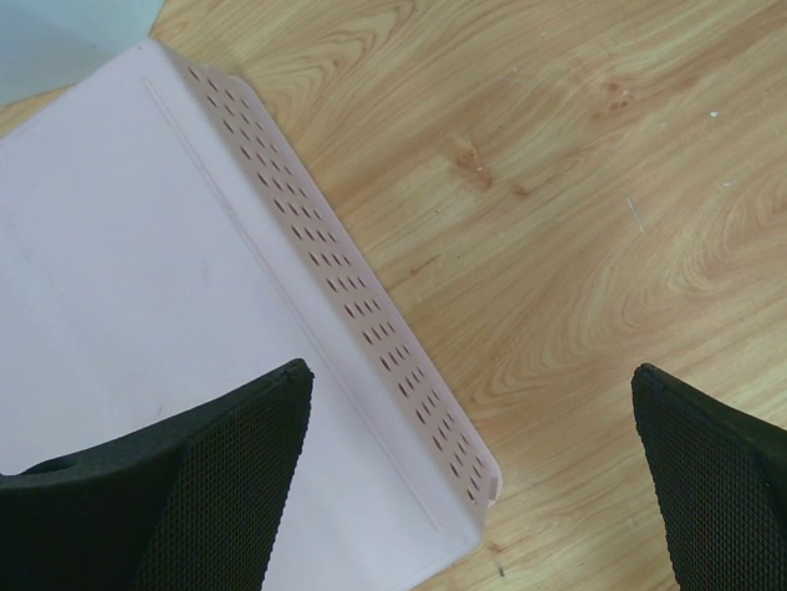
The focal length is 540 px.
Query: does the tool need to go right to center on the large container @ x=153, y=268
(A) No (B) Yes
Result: (A)
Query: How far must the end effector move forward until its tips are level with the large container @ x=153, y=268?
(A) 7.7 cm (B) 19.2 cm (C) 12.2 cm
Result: (A)
